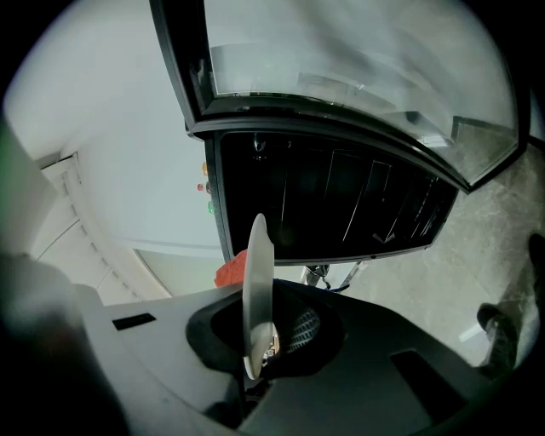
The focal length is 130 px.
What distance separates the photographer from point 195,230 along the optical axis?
71.7 centimetres

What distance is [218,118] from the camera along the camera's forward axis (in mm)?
145

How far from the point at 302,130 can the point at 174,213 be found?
75.9cm

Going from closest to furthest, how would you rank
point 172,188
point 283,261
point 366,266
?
point 283,261 → point 172,188 → point 366,266

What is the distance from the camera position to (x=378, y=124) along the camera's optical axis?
0.149 metres

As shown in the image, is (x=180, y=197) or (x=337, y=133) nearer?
(x=337, y=133)

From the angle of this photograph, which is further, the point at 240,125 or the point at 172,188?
the point at 172,188

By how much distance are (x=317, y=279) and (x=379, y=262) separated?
0.581 meters

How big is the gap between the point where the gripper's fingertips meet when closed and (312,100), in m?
0.225

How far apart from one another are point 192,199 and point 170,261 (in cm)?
106.2

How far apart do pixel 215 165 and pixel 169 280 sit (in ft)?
6.501

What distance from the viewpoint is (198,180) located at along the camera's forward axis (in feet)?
1.640

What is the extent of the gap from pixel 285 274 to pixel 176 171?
1.301m

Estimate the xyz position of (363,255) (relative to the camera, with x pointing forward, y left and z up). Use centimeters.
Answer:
(38.8, -31.9, -13.7)

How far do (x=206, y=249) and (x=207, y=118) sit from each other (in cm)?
88.8

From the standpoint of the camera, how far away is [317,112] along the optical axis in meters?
0.145

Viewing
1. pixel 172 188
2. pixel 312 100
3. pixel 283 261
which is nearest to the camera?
pixel 312 100

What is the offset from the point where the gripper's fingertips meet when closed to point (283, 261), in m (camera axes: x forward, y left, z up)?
(0.269, -0.038, -0.083)

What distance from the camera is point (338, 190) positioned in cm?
57.3

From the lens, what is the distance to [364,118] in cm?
14.6

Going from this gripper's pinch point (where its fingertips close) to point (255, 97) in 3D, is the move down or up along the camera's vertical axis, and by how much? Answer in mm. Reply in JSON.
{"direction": "up", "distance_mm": 213}

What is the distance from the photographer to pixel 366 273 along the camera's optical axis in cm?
98.6

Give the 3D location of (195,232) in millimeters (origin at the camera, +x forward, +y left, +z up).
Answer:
(732, 484, -100)

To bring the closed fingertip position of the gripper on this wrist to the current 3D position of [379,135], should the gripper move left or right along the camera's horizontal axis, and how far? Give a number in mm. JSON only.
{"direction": "right", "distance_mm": 187}

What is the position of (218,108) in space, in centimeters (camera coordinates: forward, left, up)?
(13.9, 7.5, 15.1)

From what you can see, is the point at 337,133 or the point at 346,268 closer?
the point at 337,133

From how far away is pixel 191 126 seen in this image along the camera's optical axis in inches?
5.87
